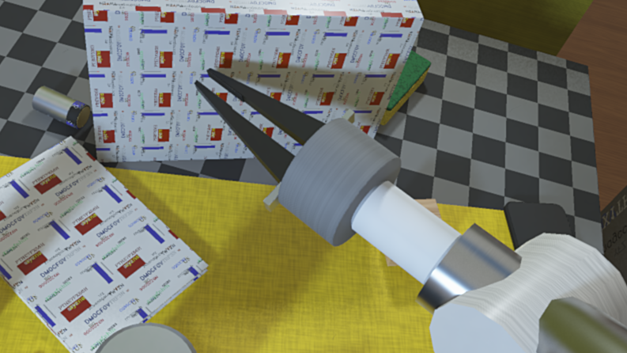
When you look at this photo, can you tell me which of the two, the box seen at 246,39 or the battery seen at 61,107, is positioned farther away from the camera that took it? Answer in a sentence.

For the box seen at 246,39 versus the battery seen at 61,107, the deeper object is the battery.

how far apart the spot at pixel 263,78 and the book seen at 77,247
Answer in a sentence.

The direct distance between the spot at pixel 263,78 and the book seen at 77,247 works out to 8.8 inches.

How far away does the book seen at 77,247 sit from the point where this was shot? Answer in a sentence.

The distance between the camera and the book seen at 77,247 comes out to 23.4 inches.

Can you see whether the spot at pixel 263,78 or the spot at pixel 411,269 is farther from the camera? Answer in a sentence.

Comparing the spot at pixel 263,78 with the spot at pixel 411,269, the object at greater depth is the spot at pixel 263,78.

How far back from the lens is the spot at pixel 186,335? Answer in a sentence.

The image puts the spot at pixel 186,335 at a depth of 22.7 inches.

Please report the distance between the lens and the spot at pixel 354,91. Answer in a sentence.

The spot at pixel 354,91 has a depth from the camera of 25.4 inches.

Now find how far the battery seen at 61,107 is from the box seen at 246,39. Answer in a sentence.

The segment joining the box seen at 246,39 and the battery seen at 61,107 has a length of 8.7 inches.

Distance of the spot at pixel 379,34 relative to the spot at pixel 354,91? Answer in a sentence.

The estimated distance from the spot at pixel 379,34 to the spot at pixel 354,91 is 2.9 inches.

